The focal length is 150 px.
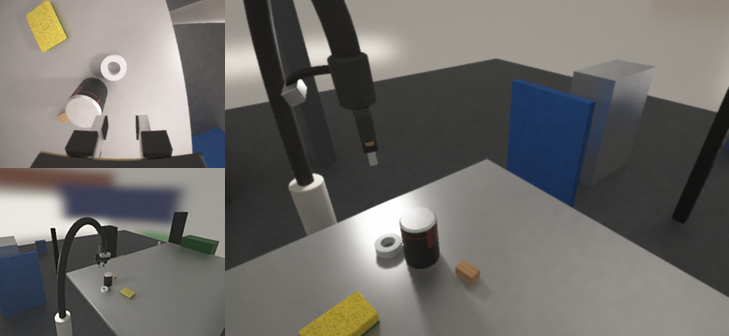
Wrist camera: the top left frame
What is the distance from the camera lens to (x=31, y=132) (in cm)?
46.0

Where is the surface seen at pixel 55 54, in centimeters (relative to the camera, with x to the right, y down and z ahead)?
(-14.5, -7.3, 35.6)

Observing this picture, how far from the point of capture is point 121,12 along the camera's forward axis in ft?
1.014

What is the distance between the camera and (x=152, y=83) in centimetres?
36.1

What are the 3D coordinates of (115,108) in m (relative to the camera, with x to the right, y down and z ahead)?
(0.008, 0.064, 0.394)

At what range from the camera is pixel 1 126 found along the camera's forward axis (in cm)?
47.5

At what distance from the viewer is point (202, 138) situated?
1390 mm

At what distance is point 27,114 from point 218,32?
1.505 metres

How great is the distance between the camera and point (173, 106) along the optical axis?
0.380 metres

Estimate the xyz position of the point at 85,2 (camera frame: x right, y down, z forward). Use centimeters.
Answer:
(-6.5, -18.4, 30.7)

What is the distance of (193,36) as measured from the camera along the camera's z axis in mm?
1124

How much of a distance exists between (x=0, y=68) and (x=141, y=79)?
1.395 feet

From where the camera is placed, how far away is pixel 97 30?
1.077 ft

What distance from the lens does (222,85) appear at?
4.094 ft

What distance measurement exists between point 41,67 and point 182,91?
1.232 ft
